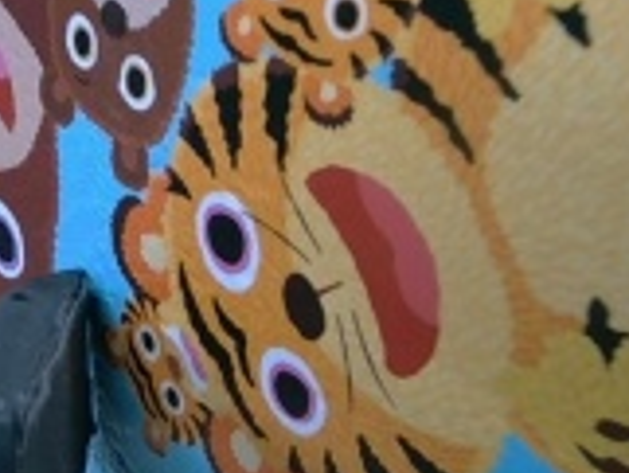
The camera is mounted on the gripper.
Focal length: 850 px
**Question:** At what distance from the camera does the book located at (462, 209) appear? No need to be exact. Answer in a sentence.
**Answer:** I'd say 6 centimeters.

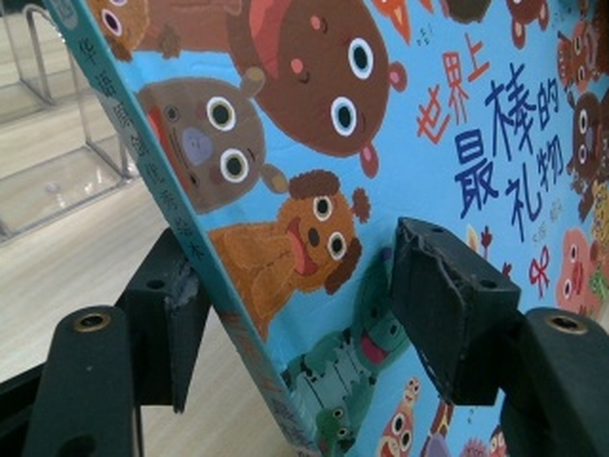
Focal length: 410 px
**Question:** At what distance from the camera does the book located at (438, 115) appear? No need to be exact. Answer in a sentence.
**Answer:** I'd say 13 centimeters.

